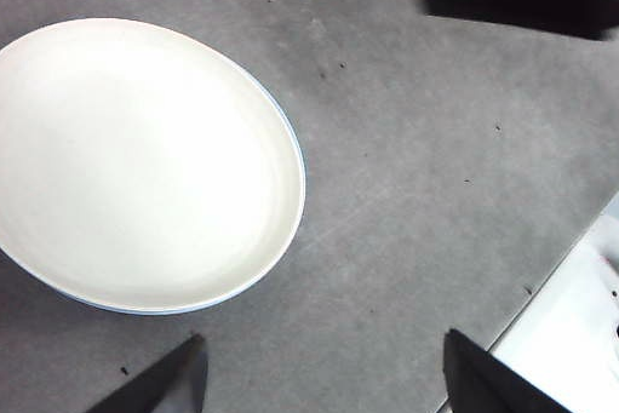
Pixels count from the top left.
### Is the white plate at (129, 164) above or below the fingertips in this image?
Above

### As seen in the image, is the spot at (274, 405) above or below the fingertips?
Below

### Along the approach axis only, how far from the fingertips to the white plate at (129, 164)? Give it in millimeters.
242 mm

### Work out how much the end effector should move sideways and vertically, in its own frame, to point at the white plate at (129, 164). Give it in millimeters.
Left by 130 mm / down by 22 mm

